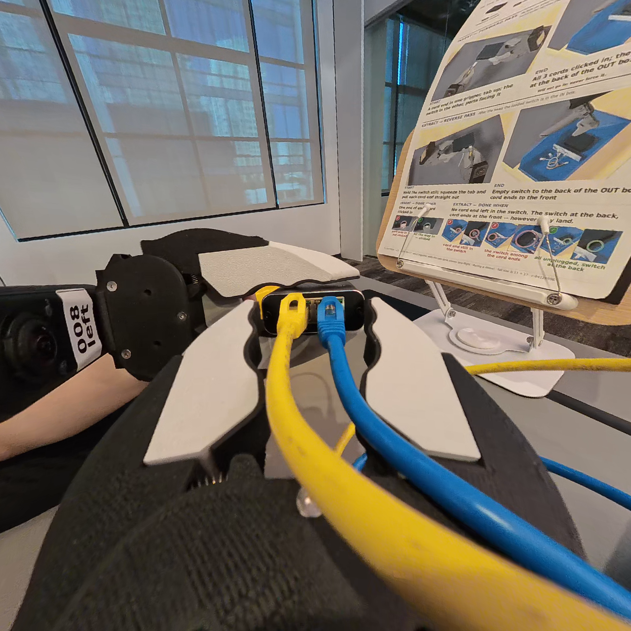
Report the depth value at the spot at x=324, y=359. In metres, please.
Estimated at 0.439 metres.
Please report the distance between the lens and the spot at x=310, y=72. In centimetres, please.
It's roughly 293.8 centimetres from the lens.
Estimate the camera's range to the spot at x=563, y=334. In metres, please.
I'd estimate 1.713 metres.
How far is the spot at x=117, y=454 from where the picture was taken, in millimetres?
The camera is 62 millimetres from the spot at x=117, y=454.
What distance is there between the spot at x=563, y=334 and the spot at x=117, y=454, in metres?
Best guess: 2.336 metres.
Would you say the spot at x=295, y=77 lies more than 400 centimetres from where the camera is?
No.
